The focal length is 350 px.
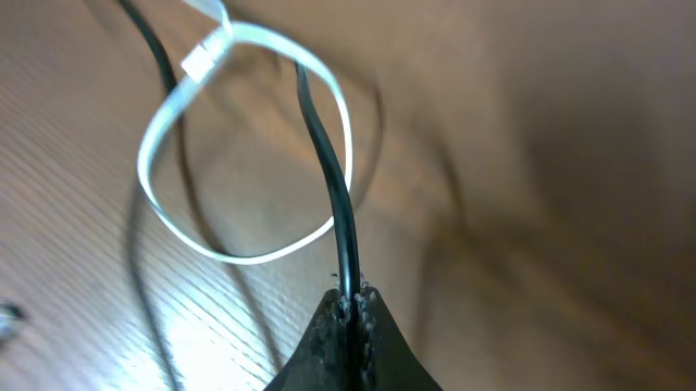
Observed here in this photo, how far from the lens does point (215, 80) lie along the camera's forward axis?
198 millimetres

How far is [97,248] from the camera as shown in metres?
0.185

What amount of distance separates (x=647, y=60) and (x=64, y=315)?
1.103ft

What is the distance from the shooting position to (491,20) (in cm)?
19.8

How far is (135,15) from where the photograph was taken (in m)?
0.209

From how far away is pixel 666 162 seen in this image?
179 mm

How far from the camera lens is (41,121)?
0.200 meters

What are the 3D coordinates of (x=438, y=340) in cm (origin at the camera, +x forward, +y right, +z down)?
(16.9, 4.5, 7.1)

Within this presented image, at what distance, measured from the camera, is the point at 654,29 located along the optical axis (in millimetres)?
192

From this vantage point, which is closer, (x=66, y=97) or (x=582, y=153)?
(x=582, y=153)

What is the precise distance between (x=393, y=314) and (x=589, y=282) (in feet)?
0.318

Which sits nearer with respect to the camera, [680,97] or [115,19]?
[680,97]

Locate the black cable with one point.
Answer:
(330,178)

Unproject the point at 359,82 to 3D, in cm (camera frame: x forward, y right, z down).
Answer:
(19.4, 0.8, -6.2)

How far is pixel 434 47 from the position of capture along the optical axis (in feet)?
0.644

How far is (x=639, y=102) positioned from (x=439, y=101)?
10.5 cm

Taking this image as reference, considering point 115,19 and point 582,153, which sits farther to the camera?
point 115,19

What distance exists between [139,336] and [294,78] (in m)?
0.156
